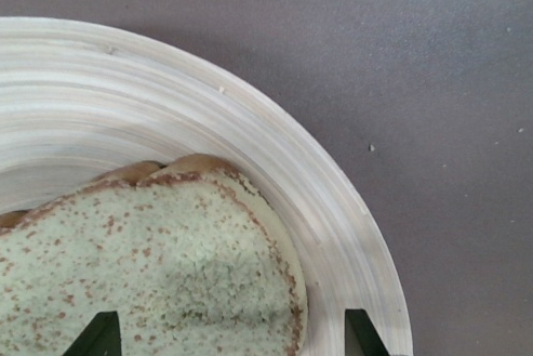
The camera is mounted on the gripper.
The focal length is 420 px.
Is the bread located at x=176, y=247 less than 2cm from the gripper's fingertips?

No.

Is the plate located at x=30, y=106 less than 8cm from the gripper's fingertips?

No.

